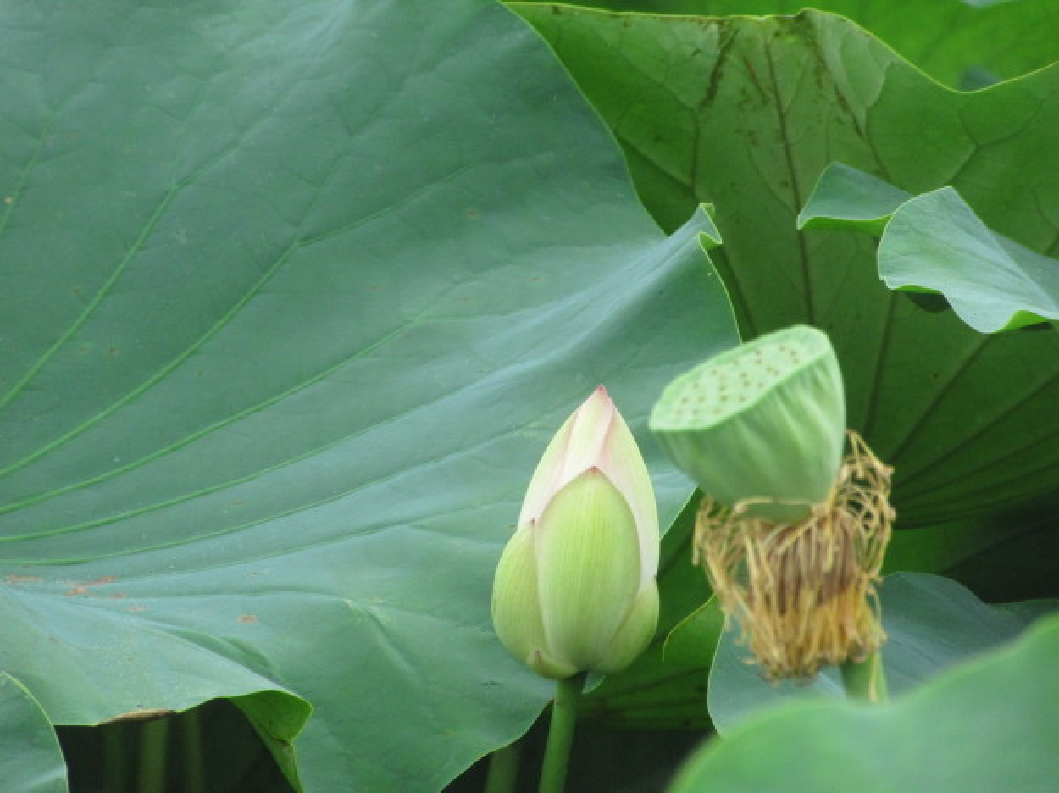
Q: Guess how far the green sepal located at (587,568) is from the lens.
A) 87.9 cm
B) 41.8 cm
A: A
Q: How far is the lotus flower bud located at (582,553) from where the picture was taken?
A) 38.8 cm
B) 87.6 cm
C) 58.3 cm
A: B
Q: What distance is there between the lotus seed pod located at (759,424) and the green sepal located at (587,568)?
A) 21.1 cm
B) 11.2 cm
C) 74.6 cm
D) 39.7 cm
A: A
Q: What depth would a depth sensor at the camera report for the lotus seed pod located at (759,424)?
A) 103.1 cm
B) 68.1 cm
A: B
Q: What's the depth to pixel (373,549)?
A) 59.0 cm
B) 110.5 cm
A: B
